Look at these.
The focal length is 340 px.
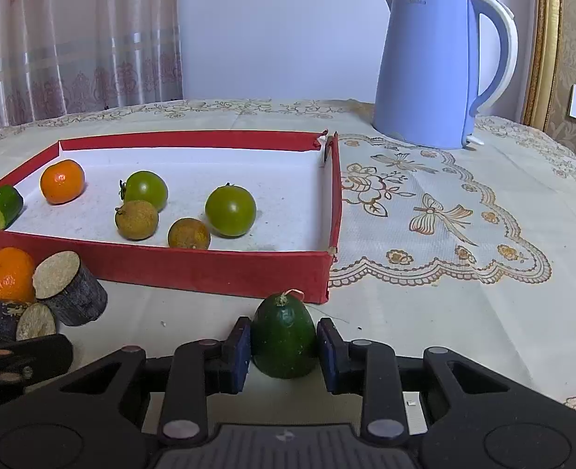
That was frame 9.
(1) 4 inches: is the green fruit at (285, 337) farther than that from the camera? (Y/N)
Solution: Y
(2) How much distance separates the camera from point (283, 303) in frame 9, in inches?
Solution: 5.0 inches
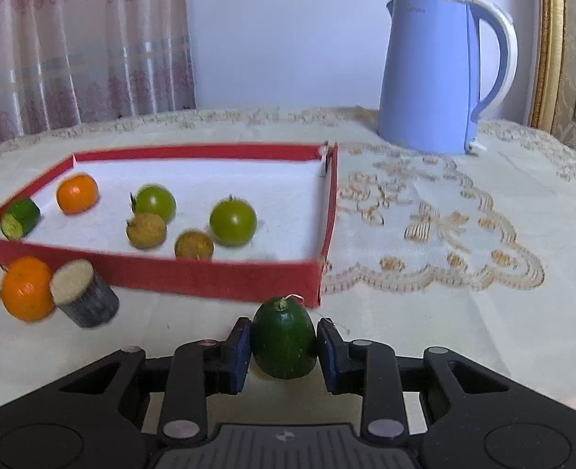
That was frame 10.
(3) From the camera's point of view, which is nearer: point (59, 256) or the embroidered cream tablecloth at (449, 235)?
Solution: point (59, 256)
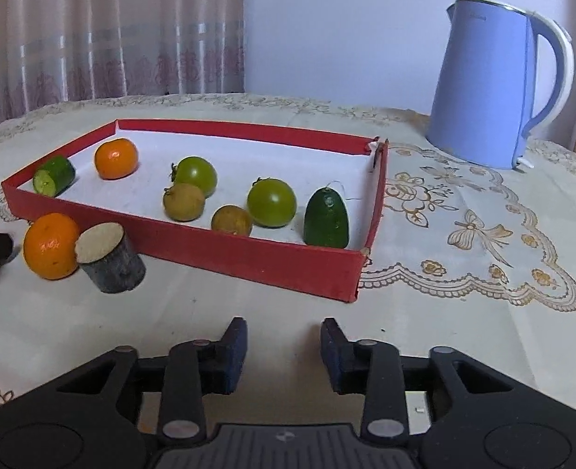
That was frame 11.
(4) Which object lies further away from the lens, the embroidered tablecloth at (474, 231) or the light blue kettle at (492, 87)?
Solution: the light blue kettle
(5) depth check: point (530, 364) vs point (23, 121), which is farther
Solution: point (23, 121)
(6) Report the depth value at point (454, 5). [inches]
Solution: 15.1 inches
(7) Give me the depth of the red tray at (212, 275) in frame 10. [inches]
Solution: 7.7 inches
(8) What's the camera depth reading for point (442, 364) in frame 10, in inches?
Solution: 3.1 inches
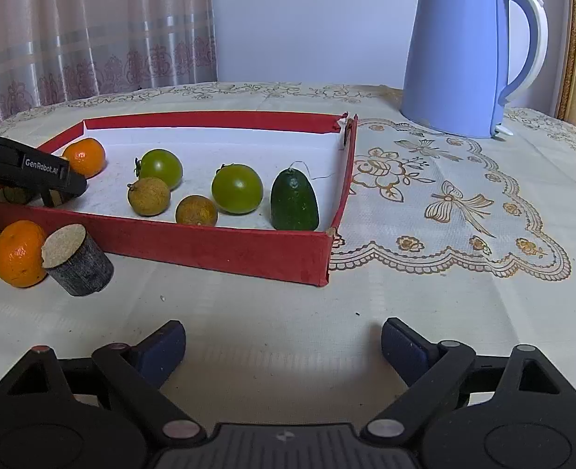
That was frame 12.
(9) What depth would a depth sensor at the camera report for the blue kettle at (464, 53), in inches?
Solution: 14.2 inches
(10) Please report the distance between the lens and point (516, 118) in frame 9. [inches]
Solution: 30.3 inches
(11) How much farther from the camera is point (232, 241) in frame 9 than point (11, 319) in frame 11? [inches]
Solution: 3.1 inches
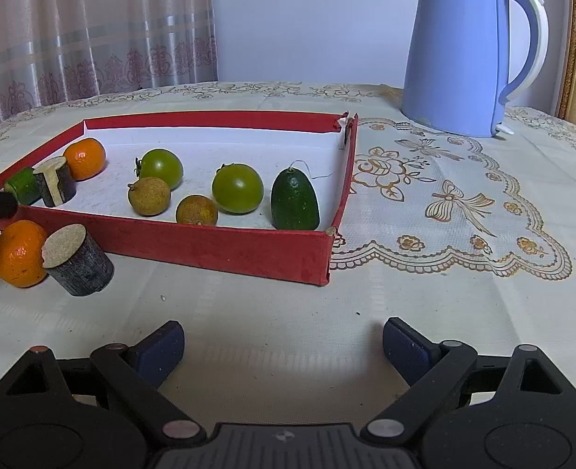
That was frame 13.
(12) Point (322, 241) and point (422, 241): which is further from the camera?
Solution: point (422, 241)
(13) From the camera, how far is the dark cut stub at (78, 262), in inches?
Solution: 6.5 inches
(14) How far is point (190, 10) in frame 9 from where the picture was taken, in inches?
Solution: 43.3 inches
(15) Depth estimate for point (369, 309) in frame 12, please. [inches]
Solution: 6.9 inches
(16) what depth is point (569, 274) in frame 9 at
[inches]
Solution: 8.4 inches
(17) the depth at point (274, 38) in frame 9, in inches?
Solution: 41.6 inches
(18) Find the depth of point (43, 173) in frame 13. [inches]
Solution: 9.4 inches
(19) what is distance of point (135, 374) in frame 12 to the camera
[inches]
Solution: 2.9 inches
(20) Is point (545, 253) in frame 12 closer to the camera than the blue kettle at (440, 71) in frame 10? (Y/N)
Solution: Y
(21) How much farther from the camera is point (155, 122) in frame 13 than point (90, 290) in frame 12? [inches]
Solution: 6.8 inches
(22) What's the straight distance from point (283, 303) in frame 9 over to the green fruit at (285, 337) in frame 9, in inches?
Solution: 0.5 inches
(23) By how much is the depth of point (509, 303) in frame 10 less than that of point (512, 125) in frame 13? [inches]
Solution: 10.5 inches
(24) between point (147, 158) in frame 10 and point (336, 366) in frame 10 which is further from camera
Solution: point (147, 158) in frame 10
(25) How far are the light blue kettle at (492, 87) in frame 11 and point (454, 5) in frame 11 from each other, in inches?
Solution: 5.6 inches
